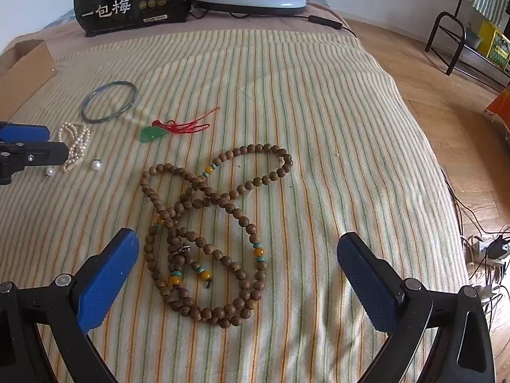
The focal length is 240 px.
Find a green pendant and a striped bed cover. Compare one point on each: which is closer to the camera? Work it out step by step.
Green pendant: at (150, 133), depth: about 20.5 cm
Striped bed cover: at (312, 94), depth: about 24.1 cm
Comparison: 20.5 < 24.1
Closer: green pendant
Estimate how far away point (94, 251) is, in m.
0.14
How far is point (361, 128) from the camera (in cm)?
21.3
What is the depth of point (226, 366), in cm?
10.0
